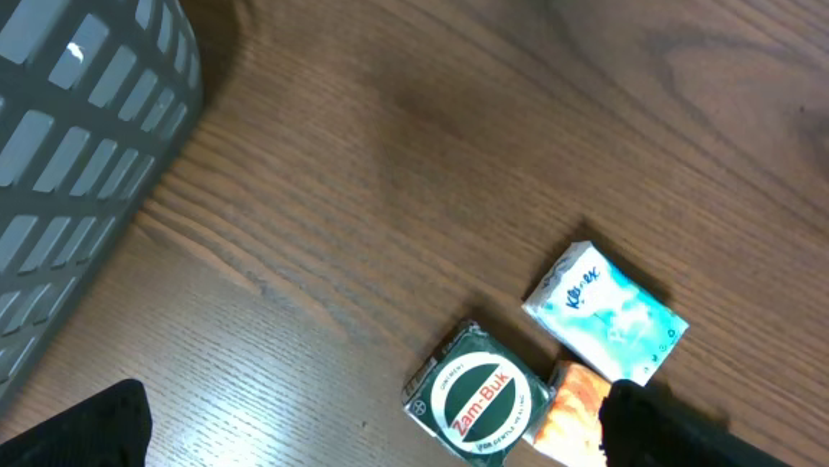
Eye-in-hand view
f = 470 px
**Question:** What's the minimum gripper opening that fits around the green Zam-Buk tin at (475, 395)? [meters] Leave out the unit.
**Answer:** 0.066

**Question:** Report the depth value at the green Zam-Buk tin at (475, 395). [meters] Leave out the unit.
**Answer:** 0.261

